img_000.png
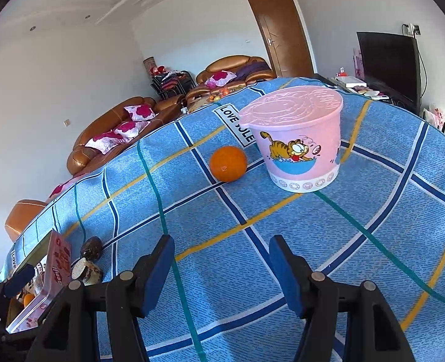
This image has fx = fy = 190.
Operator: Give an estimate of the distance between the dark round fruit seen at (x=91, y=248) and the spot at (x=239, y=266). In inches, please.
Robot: 7.5
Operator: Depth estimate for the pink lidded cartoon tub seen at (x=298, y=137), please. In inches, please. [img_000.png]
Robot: 5.5
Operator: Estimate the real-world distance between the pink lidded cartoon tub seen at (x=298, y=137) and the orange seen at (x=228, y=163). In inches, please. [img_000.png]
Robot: 3.9
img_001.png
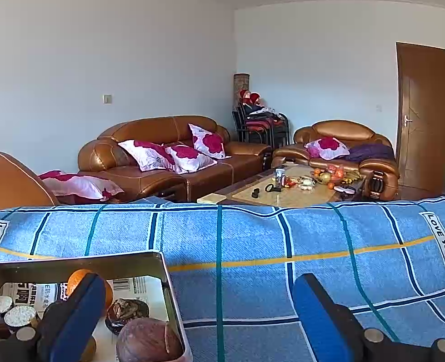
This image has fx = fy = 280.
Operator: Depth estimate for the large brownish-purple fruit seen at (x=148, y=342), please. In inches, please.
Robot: 5.9
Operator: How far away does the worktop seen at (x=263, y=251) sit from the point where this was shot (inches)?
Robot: 11.8
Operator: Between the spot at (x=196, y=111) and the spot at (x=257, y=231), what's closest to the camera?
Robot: spot at (x=257, y=231)
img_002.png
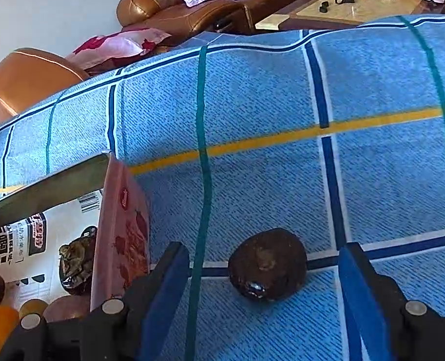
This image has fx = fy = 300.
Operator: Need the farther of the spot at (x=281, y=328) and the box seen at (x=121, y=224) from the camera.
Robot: box seen at (x=121, y=224)
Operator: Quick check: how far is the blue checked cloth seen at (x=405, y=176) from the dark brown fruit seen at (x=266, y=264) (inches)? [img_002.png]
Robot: 3.8
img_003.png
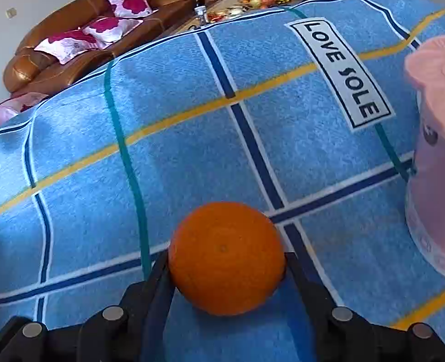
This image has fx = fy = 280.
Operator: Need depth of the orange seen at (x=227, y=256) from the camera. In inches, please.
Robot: 3.8
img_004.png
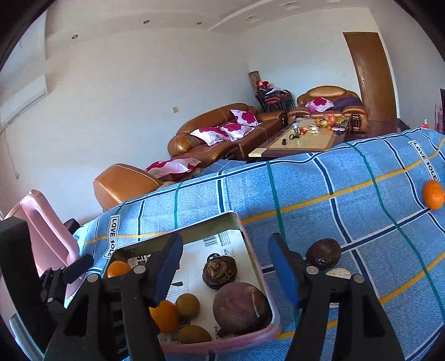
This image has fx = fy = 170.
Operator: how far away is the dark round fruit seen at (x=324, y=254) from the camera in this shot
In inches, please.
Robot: 5.4
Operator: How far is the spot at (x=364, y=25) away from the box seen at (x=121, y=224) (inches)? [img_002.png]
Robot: 8.0
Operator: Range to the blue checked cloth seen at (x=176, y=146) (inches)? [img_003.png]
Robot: 6.9
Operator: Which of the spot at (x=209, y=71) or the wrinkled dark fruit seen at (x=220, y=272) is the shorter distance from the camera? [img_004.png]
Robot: wrinkled dark fruit seen at (x=220, y=272)
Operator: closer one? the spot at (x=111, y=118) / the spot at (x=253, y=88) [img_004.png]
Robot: spot at (x=111, y=118)
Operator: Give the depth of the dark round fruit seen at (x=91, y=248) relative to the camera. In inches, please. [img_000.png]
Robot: 7.5
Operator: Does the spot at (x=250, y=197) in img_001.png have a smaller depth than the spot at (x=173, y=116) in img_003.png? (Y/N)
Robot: N
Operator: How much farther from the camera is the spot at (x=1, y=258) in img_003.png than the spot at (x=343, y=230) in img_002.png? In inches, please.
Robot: 1.1
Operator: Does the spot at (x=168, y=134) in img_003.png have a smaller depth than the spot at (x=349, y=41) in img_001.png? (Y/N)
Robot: Y
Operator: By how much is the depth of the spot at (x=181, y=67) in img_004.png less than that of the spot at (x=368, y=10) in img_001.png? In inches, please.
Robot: 34.4
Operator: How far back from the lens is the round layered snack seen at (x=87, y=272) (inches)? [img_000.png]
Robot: 6.1
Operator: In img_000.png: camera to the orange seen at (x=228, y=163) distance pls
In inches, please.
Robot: 8.7
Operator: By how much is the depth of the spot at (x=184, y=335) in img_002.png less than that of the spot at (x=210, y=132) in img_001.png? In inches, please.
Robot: 119.3
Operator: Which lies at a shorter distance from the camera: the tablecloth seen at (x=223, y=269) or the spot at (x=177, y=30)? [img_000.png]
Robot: tablecloth seen at (x=223, y=269)
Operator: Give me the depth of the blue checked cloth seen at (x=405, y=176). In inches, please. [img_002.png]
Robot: 5.9
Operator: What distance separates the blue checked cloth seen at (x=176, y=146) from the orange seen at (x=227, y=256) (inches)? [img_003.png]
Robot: 3.8
